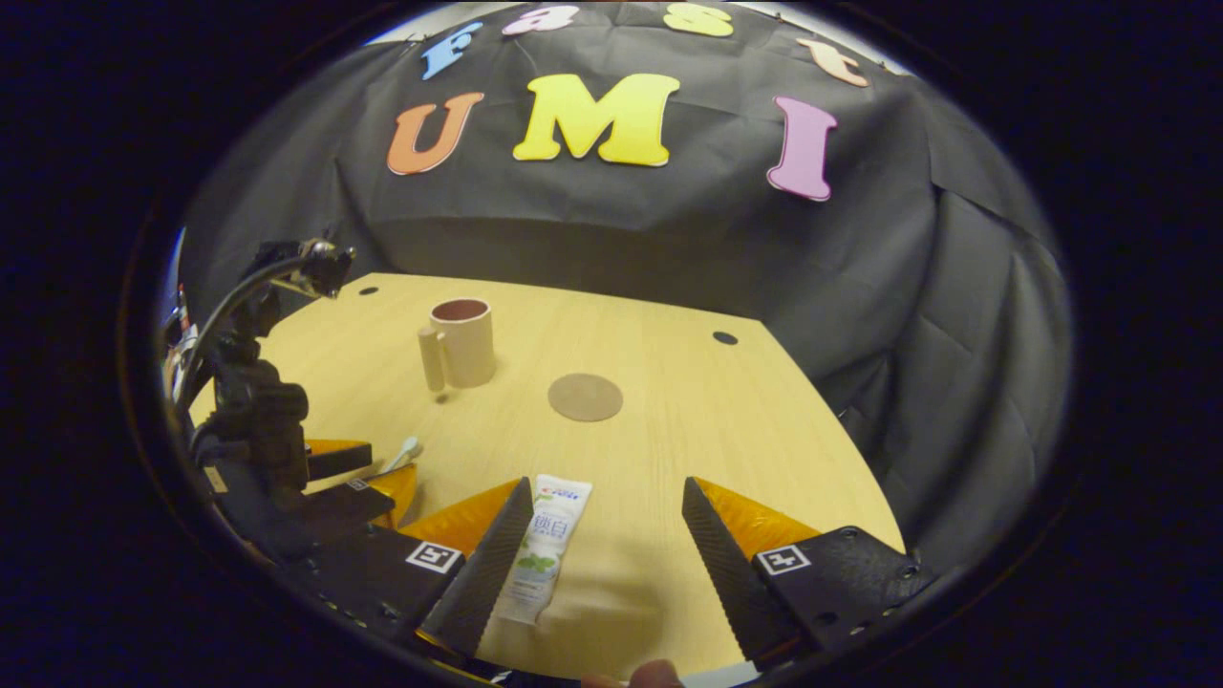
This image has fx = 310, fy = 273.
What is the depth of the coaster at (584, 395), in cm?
36.4
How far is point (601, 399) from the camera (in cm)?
35.6
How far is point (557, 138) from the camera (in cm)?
51.4
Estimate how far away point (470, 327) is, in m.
0.30
